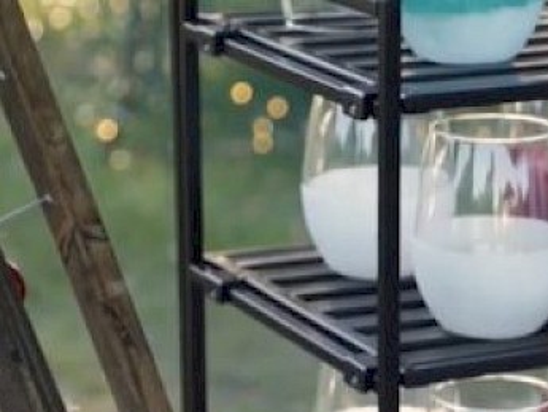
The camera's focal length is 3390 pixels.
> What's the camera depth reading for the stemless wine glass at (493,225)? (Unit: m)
1.88 meters
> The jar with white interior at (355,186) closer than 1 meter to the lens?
No
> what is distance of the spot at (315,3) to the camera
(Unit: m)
1.96 meters
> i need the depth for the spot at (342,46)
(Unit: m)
1.92 meters
